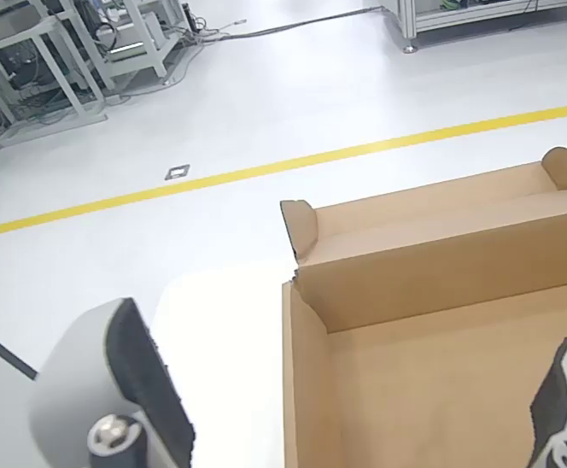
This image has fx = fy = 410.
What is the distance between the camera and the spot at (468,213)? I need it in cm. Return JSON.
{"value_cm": 41.8}

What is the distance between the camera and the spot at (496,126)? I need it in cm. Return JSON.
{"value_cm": 197.9}

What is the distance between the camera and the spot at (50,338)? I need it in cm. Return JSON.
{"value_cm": 167.3}

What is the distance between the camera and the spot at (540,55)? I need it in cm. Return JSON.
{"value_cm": 248.6}

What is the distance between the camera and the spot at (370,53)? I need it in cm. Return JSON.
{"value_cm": 318.0}

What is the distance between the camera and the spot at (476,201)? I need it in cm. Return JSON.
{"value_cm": 50.4}

